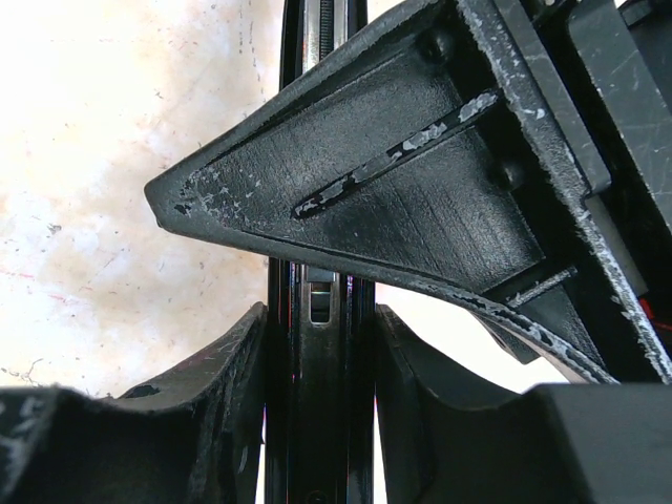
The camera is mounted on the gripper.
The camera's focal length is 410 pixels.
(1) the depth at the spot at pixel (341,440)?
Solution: around 11.4 centimetres
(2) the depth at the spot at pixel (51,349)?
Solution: around 17.1 centimetres
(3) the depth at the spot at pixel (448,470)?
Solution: around 6.1 centimetres
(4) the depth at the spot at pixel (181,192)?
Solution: around 9.6 centimetres
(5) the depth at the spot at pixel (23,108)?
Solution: around 14.9 centimetres
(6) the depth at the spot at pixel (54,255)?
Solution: around 16.5 centimetres
